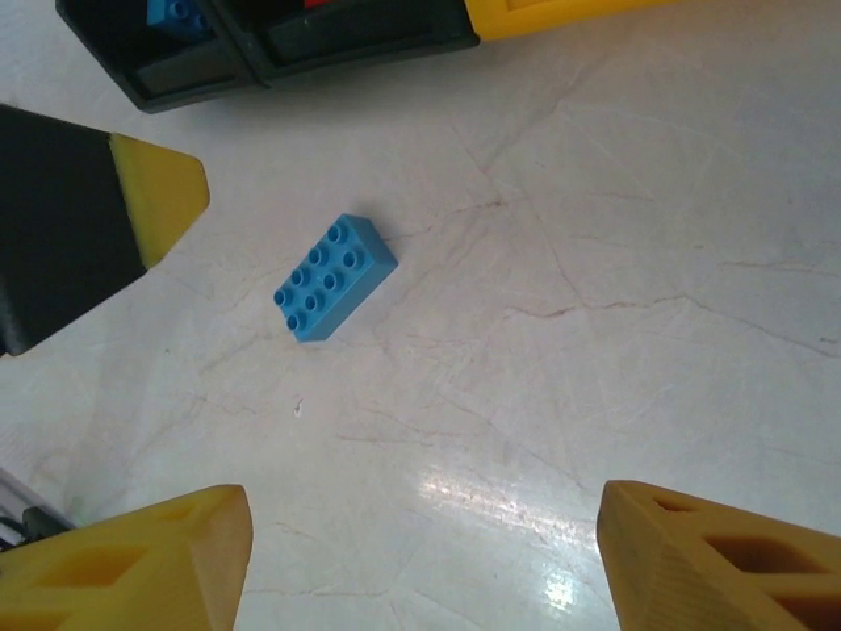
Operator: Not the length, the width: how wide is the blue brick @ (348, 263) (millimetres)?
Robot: 34
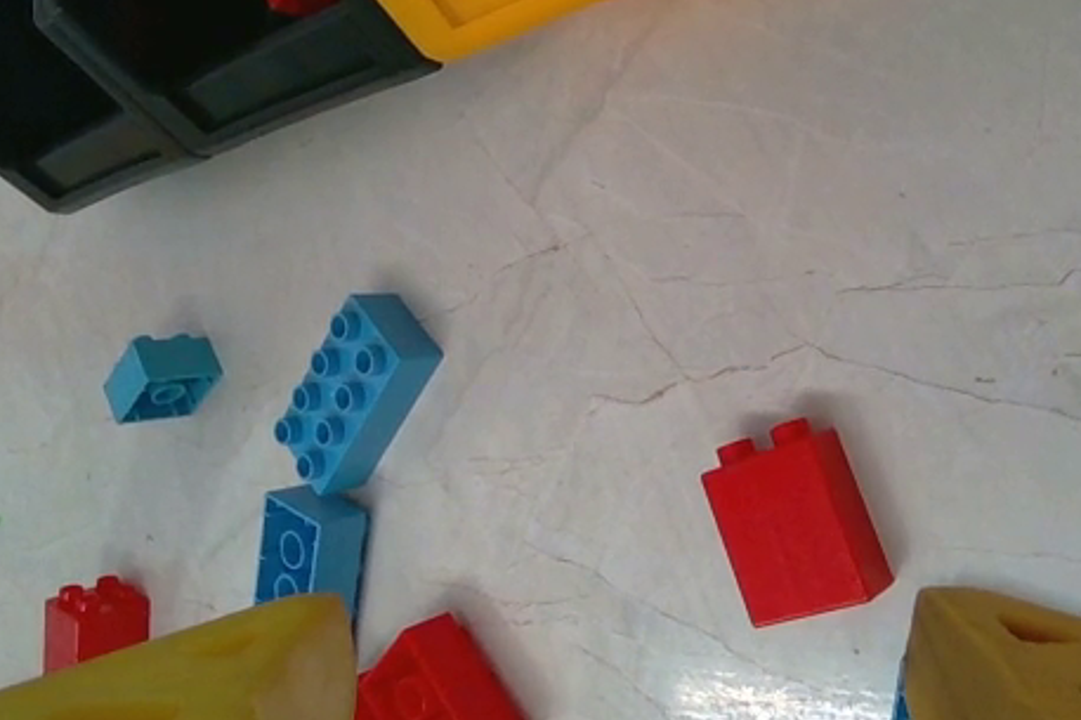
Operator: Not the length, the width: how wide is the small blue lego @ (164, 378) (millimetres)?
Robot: 45
